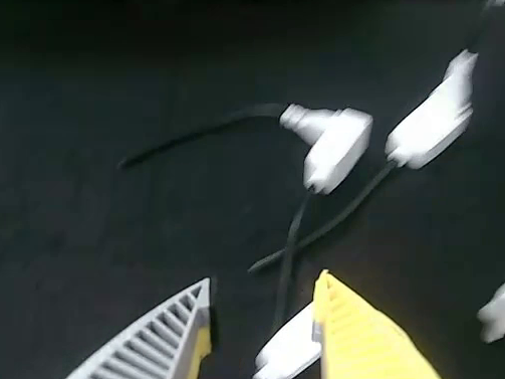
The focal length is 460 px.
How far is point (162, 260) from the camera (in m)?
0.267
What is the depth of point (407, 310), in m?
0.245
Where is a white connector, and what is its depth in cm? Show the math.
Position in the image: (288, 352)
Edge pixels: (273, 335), (303, 369)
Apparent size = √((303 - 273)² + (369 - 335)²) = 45 px
Physical size ≈ 2.1 cm
Depth = focal length × physical size / apparent size = 460 × 2.1 / 45 = 21.5 cm
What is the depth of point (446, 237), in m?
0.269
